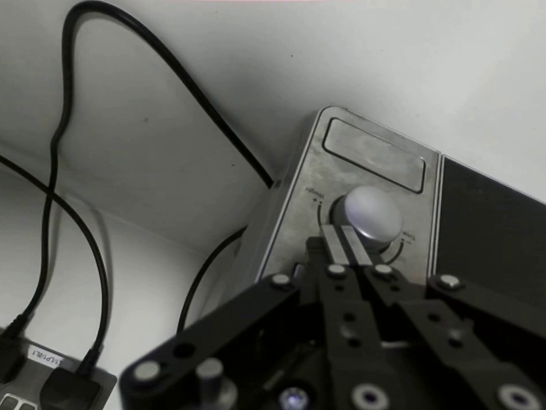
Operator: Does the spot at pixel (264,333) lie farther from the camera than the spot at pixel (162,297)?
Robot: Nope.
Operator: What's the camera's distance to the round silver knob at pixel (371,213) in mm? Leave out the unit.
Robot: 181
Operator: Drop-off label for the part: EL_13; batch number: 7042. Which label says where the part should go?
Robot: The part should go to EL_13.
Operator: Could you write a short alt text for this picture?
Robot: A robot gripper reaches toward a round knob on a metallic appliance, with black cables lying nearby on a pale surface.
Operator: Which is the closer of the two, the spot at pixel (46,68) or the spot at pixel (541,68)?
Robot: spot at pixel (541,68)
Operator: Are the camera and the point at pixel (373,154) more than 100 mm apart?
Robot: Yep.
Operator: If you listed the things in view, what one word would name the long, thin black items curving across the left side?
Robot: Cables
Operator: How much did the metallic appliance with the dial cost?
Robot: I can't tell its price from the photo.
